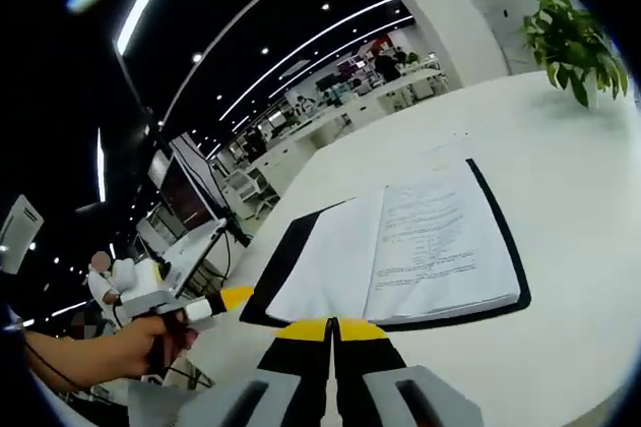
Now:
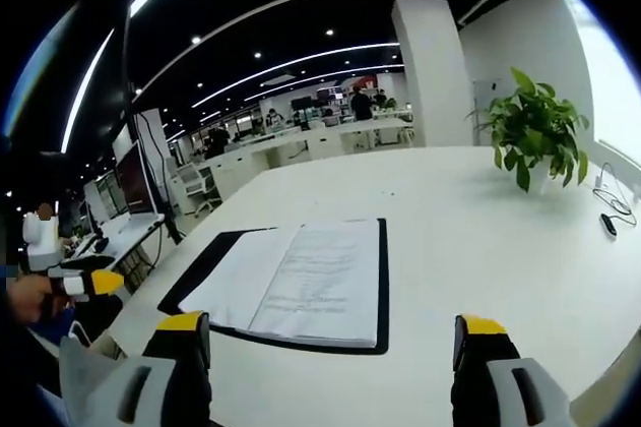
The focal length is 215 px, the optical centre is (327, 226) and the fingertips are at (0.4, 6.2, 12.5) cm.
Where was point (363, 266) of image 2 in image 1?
[475, 211]
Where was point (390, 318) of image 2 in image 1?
[523, 265]
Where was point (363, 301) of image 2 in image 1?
[491, 251]
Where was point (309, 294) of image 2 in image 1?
[426, 257]
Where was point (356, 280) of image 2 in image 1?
[474, 227]
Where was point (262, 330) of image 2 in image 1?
[384, 316]
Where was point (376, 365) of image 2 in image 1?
[527, 321]
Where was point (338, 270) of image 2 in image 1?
[450, 222]
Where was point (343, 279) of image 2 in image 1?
[459, 230]
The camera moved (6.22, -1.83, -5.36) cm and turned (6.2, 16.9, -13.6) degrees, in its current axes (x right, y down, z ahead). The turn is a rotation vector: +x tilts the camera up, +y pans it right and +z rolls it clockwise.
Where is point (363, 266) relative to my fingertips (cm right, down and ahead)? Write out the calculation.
Match in image 1: (475, 211)
Lens distortion: too large to triangulate
Depth by eye ≈ 34.8 cm
Right of the camera ≈ 5.9 cm
Down from the camera ≈ 6.7 cm
Offset = (right, down, depth) - fingertips = (5.9, 6.7, 34.8) - (0.4, 6.2, 12.5) = (5.5, 0.5, 22.3) cm
Between the fingers? no
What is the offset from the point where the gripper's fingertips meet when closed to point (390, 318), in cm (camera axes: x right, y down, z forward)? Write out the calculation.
Match in image 1: (523, 265)
Lens distortion: too large to triangulate
Depth by eye ≈ 26.2 cm
Right of the camera ≈ 8.5 cm
Down from the camera ≈ 12.4 cm
Offset = (right, down, depth) - fingertips = (8.5, 12.4, 26.2) - (0.4, 6.2, 12.5) = (8.1, 6.2, 13.7) cm
Between the fingers? no
